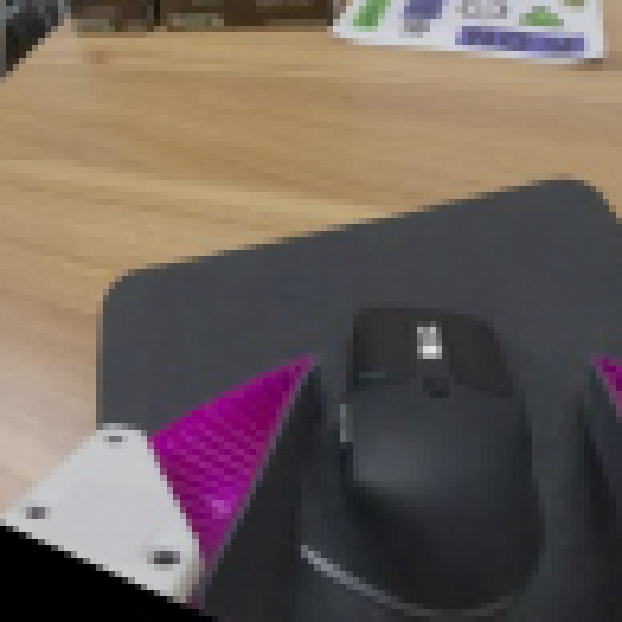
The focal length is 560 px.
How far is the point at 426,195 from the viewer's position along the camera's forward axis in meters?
0.279

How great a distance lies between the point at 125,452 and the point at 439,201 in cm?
21.1

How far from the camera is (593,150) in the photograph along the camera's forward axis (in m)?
0.277

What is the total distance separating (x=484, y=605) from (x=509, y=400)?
7.1cm

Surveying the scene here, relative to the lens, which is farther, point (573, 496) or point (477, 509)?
point (573, 496)

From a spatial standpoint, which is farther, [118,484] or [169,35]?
[169,35]

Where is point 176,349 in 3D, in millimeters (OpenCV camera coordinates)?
(-61, 20, 249)

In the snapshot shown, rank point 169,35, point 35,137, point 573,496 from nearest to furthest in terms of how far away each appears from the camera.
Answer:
1. point 573,496
2. point 35,137
3. point 169,35

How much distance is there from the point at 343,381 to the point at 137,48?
1.113 ft

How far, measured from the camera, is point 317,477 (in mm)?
208

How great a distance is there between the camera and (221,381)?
0.237m

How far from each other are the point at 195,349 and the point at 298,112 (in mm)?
169

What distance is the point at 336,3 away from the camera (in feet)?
1.225

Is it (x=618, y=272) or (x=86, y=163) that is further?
(x=86, y=163)

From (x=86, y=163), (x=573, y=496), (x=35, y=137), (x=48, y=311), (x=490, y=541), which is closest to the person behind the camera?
(x=490, y=541)

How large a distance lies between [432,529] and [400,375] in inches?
2.00

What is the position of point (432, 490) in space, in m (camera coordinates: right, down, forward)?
(0.031, 0.052, 0.151)

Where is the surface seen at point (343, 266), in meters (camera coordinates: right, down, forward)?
(0.015, -0.021, 0.260)

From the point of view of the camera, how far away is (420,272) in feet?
0.825

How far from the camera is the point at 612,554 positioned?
6.63 inches

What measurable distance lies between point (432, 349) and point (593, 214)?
132 millimetres

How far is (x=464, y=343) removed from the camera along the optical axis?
19.0cm

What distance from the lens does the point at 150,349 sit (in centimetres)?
24.9
